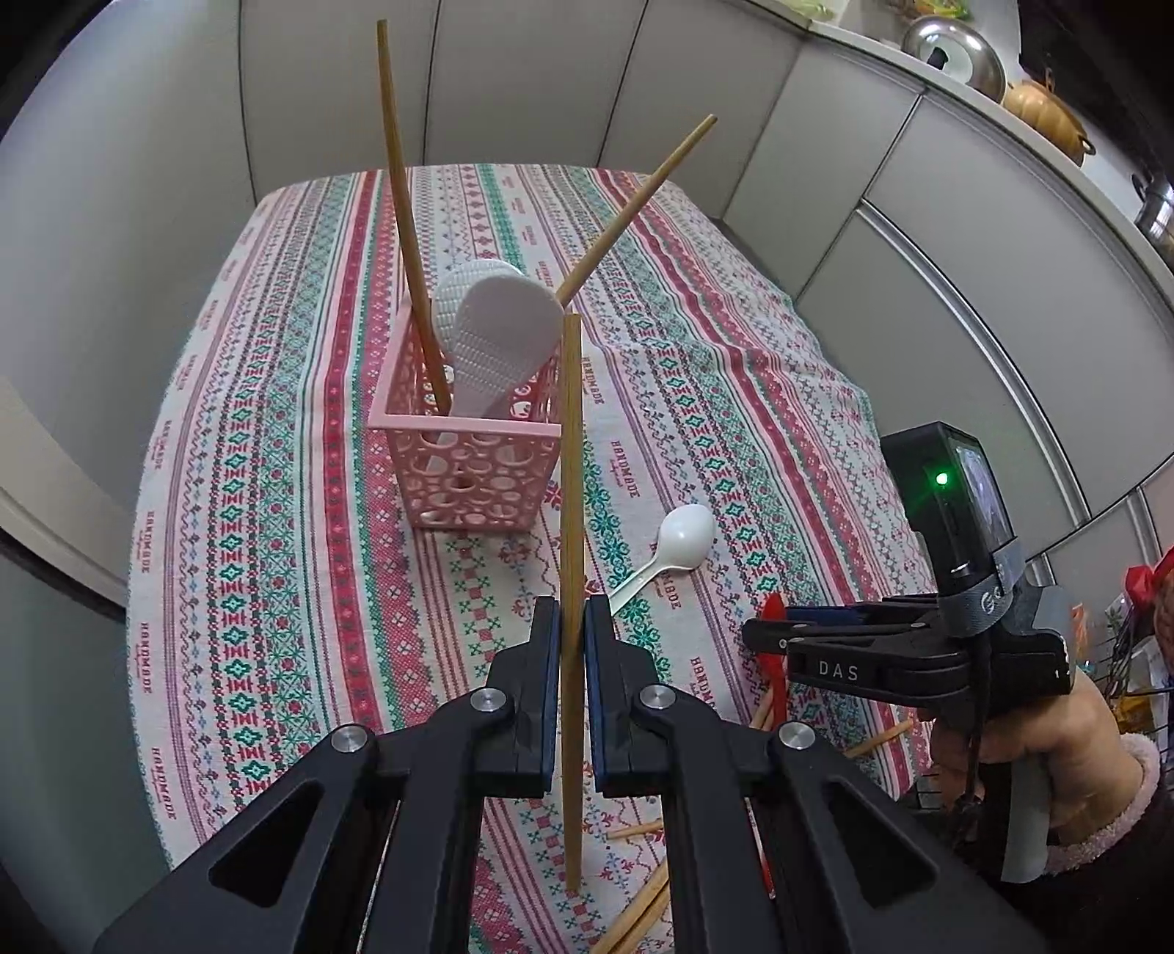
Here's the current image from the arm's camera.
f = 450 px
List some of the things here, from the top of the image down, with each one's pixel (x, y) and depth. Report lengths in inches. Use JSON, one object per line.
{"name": "white plastic spoon", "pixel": [449, 292], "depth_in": 6.8}
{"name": "white plastic spoon", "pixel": [507, 327], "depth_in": 6.9}
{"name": "pink plastic basket", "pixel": [464, 473], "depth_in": 7.4}
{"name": "white plastic spoon", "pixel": [686, 536], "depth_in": 10.0}

